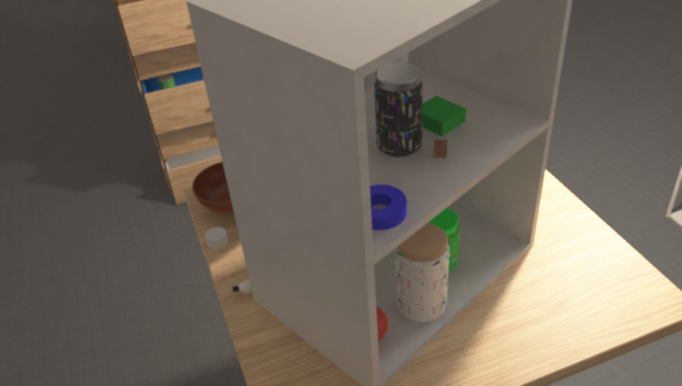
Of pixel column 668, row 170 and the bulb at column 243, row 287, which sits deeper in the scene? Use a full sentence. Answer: Ranking pixel column 668, row 170 and the bulb at column 243, row 287 by depth, the farther comes out as pixel column 668, row 170.
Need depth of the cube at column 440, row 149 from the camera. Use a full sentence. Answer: The cube at column 440, row 149 sits 36.9 inches from the camera.
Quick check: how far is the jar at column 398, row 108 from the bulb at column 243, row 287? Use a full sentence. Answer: From the jar at column 398, row 108 to the bulb at column 243, row 287 it is 17.2 inches.
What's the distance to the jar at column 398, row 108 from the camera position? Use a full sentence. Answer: The distance from the camera to the jar at column 398, row 108 comes out to 35.4 inches.
